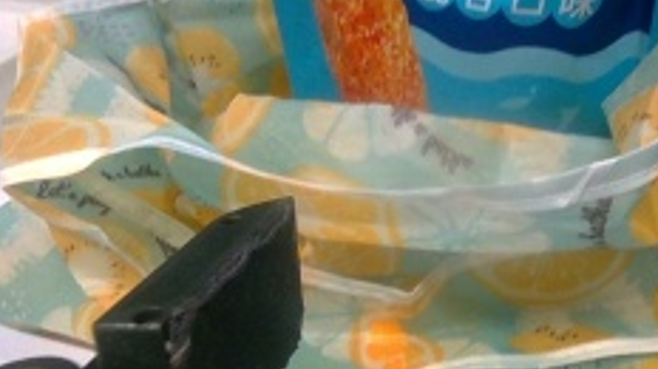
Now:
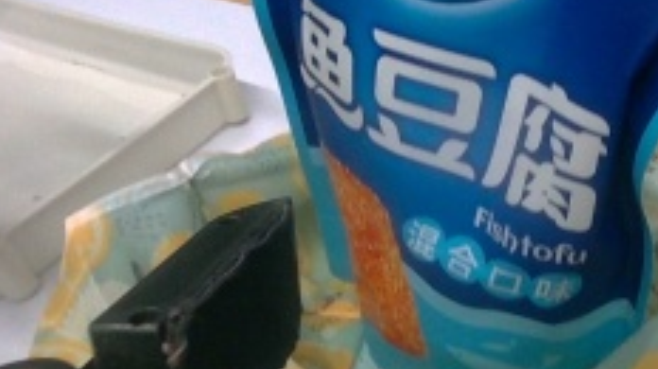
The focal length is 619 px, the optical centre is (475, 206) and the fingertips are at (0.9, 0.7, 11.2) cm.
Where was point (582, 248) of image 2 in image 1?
out of view
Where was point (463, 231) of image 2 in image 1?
out of view
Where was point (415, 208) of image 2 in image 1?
out of view
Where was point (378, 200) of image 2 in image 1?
out of view
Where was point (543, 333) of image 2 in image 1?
[564, 72]
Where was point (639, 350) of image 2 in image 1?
out of view
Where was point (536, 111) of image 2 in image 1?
out of view
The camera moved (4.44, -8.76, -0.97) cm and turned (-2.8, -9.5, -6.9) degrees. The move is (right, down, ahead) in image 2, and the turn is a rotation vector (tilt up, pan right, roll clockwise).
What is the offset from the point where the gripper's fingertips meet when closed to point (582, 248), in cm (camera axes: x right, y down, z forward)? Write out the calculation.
In image 1: out of view, so can't triangulate
Estimated depth ≈ 16.7 cm
Right of the camera = (x - centre x) * depth / focal length = (582 - 475) * 16.7 / 619 = 2.9 cm
Down from the camera = (y - centre y) * depth / focal length = (248 - 206) * 16.7 / 619 = 1.1 cm
Offset = (right, down, depth) - fingertips = (2.9, 1.1, 16.7) - (0.9, 0.7, 11.2) = (2.0, 0.4, 5.5) cm
Between the fingers? no
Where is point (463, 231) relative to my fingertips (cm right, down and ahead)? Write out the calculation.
In image 1: out of view, so can't triangulate
Estimated depth ≈ 18.6 cm
Right of the camera = (x - centre x) * depth / focal length = (463 - 475) * 18.6 / 619 = -0.4 cm
Down from the camera = (y - centre y) * depth / focal length = (231 - 206) * 18.6 / 619 = 0.8 cm
Offset = (right, down, depth) - fingertips = (-0.4, 0.8, 18.6) - (0.9, 0.7, 11.2) = (-1.3, 0.1, 7.4) cm
Between the fingers? no
